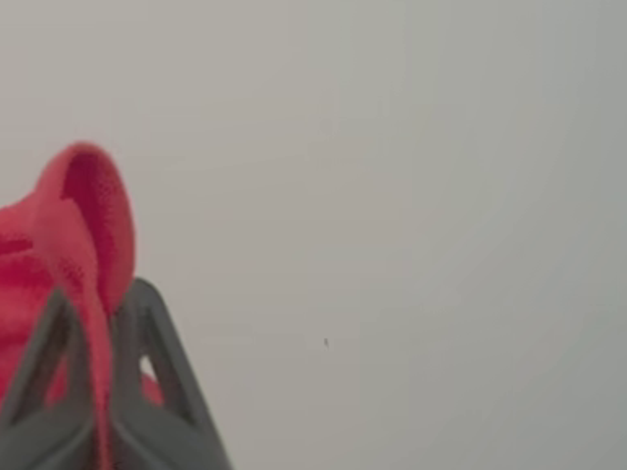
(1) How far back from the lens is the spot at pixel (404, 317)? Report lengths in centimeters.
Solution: Close to 38.3 cm.
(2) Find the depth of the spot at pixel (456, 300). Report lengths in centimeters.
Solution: 38.0 cm or so.
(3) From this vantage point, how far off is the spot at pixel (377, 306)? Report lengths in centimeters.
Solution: The spot at pixel (377, 306) sits about 37.5 cm away.
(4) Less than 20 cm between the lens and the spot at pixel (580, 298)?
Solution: No.
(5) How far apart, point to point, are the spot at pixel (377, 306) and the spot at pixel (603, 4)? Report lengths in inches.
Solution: It's about 5.9 in.
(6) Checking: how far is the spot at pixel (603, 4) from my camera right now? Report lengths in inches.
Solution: I'd estimate 13.3 in.
